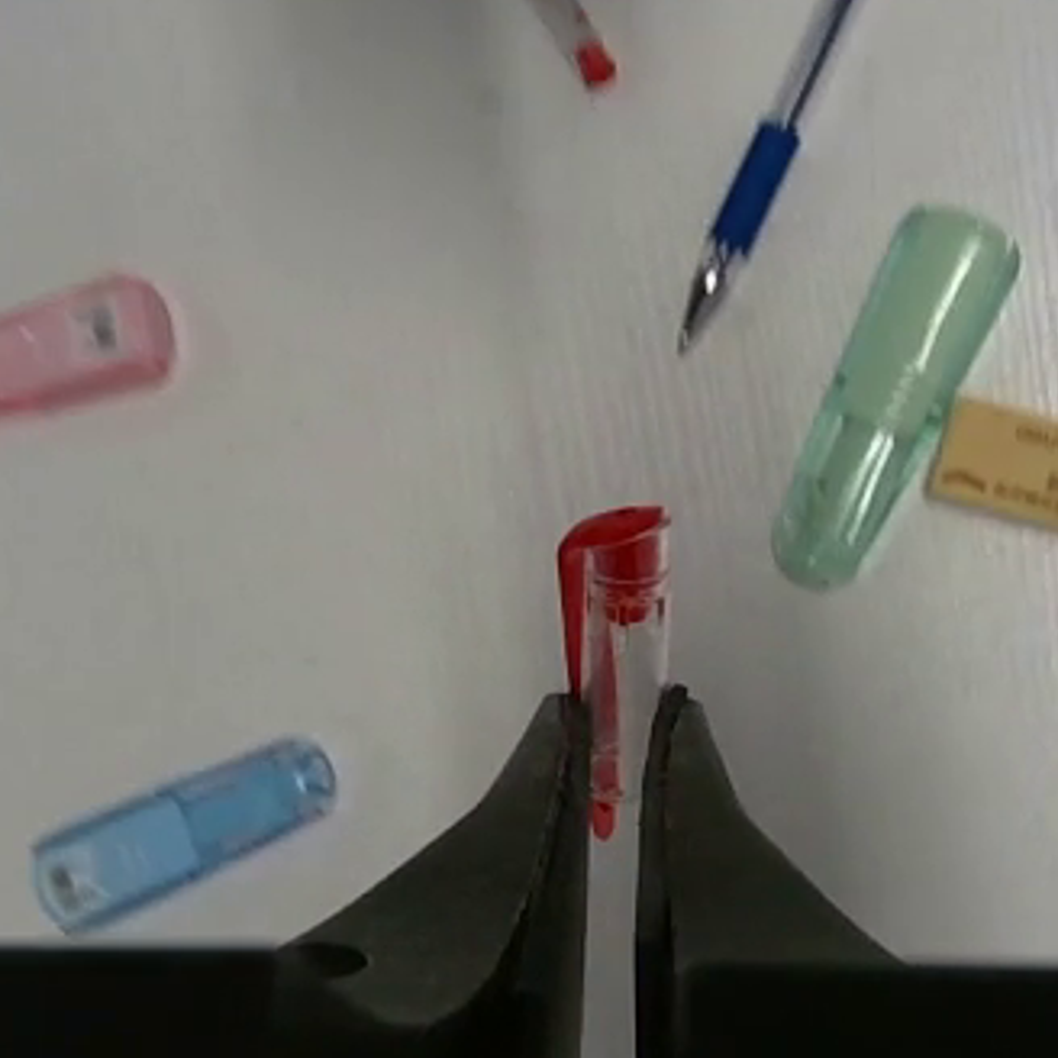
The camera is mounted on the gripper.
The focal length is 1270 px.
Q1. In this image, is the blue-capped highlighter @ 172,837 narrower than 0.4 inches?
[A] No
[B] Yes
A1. A

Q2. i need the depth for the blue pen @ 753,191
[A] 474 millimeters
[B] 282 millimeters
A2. B

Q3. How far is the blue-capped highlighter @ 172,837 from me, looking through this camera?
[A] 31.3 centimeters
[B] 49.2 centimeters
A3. A

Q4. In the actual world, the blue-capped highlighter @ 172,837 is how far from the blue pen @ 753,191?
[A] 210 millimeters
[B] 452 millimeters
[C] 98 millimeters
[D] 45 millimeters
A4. A

